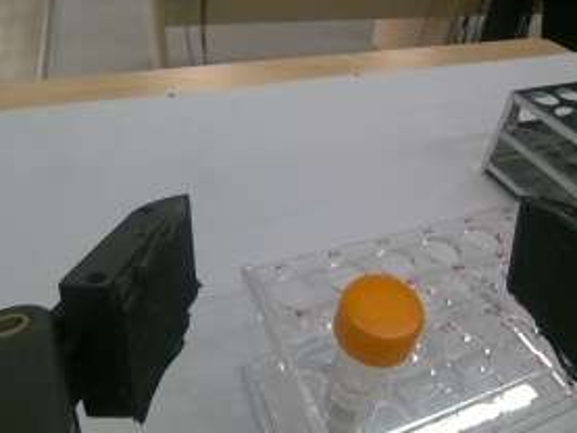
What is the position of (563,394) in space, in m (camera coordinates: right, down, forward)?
(0.141, 0.091, 0.224)

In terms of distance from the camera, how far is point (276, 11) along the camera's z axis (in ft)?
5.10

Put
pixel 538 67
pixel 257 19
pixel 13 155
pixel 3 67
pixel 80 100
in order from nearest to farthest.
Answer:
pixel 13 155
pixel 80 100
pixel 538 67
pixel 257 19
pixel 3 67

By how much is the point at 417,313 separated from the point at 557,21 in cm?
163.0

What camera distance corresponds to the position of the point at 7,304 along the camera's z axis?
25.1cm

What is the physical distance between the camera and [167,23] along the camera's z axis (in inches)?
60.25

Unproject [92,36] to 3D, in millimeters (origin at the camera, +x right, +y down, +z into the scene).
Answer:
(-988, -912, 2318)

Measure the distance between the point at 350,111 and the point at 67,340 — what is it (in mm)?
398

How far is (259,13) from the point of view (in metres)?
1.55

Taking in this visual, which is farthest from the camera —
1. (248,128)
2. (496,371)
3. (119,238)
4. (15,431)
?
(248,128)

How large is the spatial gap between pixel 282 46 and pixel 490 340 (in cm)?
222.4

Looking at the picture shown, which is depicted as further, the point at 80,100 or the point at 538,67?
the point at 538,67

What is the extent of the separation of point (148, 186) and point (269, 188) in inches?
3.43

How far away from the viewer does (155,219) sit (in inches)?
3.29

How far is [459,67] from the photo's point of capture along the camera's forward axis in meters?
0.53

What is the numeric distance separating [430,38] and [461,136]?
1.54 m

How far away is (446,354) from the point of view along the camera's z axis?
0.528 ft

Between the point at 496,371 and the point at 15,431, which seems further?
the point at 496,371

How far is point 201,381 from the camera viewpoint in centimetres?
22.0

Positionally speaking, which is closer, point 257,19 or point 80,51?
point 257,19

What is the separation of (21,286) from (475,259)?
0.24m

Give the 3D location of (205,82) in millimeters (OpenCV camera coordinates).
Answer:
(-90, -147, 498)

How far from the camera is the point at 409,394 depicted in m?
0.15
